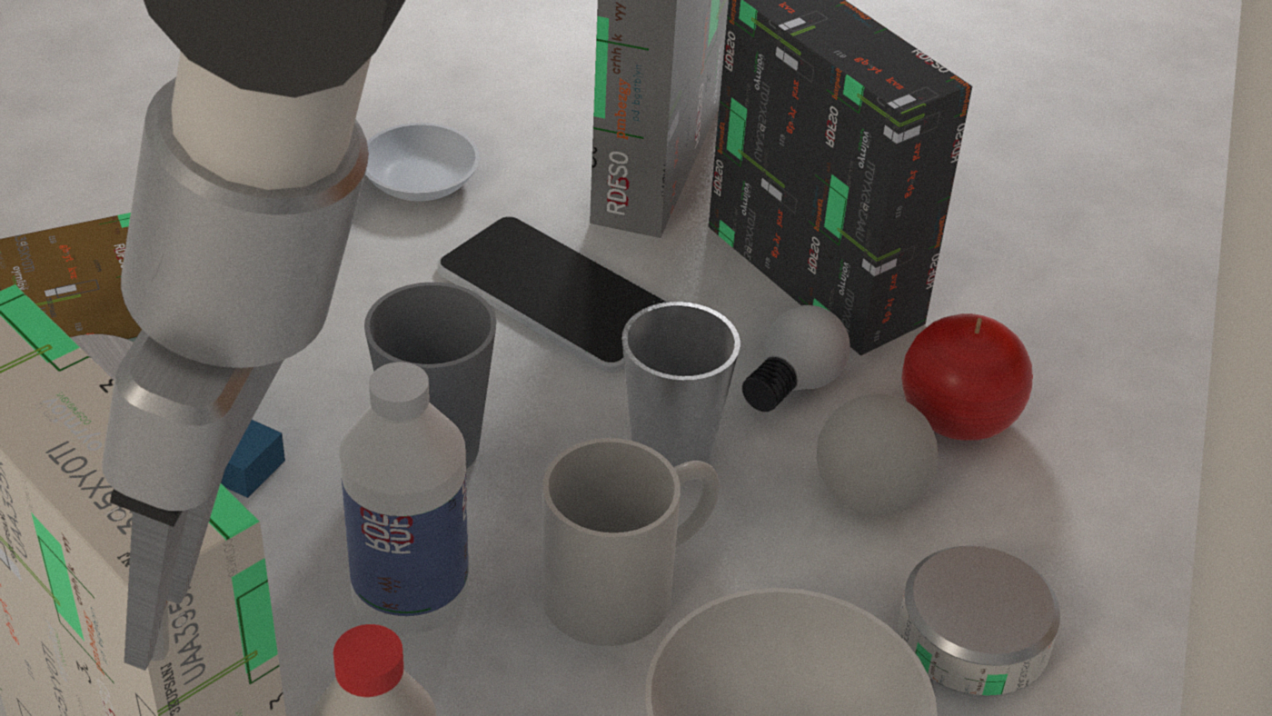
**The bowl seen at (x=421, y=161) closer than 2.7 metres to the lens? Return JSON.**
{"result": true}

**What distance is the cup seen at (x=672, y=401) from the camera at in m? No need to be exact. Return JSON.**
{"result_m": 1.0}

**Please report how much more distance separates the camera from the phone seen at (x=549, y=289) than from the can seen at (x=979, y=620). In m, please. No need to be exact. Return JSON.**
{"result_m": 0.2}

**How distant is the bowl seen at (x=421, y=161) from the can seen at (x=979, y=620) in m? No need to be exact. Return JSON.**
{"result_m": 0.6}

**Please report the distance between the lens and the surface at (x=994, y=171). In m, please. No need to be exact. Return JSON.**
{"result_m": 1.4}

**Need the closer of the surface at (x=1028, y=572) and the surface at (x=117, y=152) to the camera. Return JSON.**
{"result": "surface at (x=1028, y=572)"}

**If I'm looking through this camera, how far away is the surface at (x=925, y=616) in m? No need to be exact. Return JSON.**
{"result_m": 1.0}

